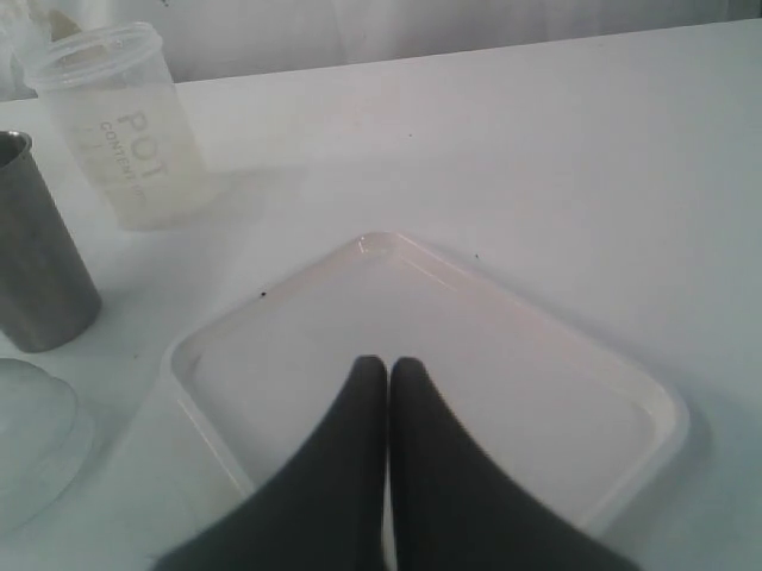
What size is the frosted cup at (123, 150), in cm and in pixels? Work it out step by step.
Actual size ≈ 16.4 cm
Edges: (84, 32), (150, 229)
Size in pixels = √((150 − 84)² + (229 − 32)²) = 208 px
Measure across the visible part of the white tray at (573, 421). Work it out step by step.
Actual size ≈ 27.6 cm
Edges: (175, 344), (685, 408)
Size in pixels = √((685 − 175)² + (408 − 344)²) = 514 px
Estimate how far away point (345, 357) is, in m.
0.34
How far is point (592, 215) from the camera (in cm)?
41.4
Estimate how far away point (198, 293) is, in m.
0.41
